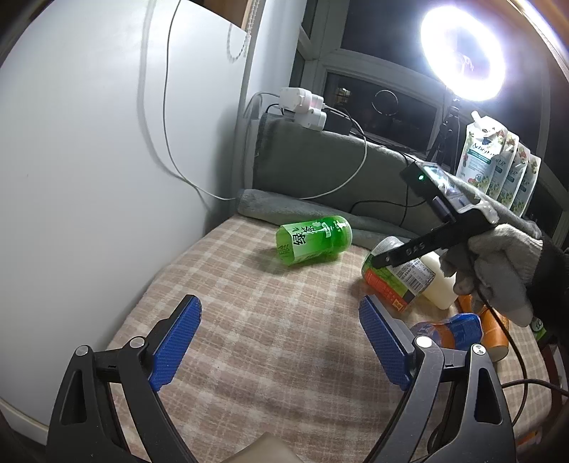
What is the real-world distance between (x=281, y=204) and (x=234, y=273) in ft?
0.582

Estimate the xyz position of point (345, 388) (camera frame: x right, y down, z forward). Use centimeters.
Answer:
(6.7, 15.6, 18.1)

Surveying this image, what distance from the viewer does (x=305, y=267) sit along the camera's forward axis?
342 mm

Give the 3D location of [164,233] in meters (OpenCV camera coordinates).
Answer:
(-0.189, -0.007, 0.319)

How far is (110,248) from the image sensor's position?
0.698 feet

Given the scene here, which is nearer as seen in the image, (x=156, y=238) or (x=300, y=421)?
(x=300, y=421)

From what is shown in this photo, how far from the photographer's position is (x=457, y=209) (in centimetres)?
16.3

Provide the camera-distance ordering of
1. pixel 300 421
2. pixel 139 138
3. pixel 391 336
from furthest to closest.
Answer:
pixel 139 138, pixel 300 421, pixel 391 336

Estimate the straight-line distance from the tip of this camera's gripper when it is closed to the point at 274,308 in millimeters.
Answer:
142

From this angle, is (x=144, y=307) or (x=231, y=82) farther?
(x=231, y=82)

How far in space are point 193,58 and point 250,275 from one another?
336mm

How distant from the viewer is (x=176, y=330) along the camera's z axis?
81 mm

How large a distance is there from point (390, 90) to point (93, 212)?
1.265 m

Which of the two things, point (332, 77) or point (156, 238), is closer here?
point (156, 238)

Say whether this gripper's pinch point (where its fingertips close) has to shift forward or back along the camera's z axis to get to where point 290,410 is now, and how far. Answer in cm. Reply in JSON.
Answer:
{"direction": "forward", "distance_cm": 2.5}

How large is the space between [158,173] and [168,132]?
0.060m

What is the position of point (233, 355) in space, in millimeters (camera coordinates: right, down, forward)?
(-49, 121, 198)

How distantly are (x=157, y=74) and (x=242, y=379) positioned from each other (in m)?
0.356

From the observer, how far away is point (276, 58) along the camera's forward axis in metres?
0.440

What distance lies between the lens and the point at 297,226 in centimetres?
33.0

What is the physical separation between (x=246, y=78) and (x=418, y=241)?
1.427 ft

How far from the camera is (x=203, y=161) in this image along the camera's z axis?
1.191 ft

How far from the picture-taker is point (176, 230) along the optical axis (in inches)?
13.69

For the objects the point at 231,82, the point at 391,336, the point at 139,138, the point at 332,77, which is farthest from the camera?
the point at 332,77

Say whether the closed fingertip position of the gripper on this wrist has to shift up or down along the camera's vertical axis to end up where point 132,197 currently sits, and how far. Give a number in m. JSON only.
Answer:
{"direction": "up", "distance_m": 0.085}

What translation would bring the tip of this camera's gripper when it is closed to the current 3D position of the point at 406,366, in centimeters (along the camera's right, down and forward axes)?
(4.6, 1.3, -7.0)

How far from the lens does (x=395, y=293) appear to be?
0.869 feet
